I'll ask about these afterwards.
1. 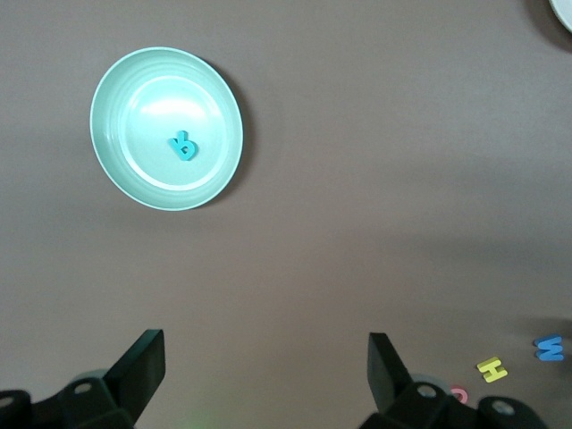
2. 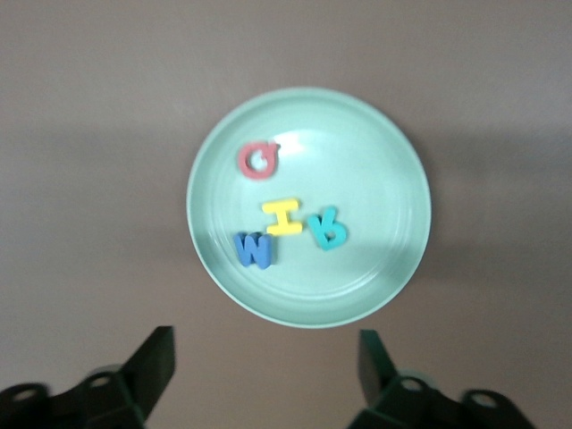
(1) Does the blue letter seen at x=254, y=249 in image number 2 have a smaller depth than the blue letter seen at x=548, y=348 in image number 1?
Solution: Yes
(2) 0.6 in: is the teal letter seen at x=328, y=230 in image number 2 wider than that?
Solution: Yes
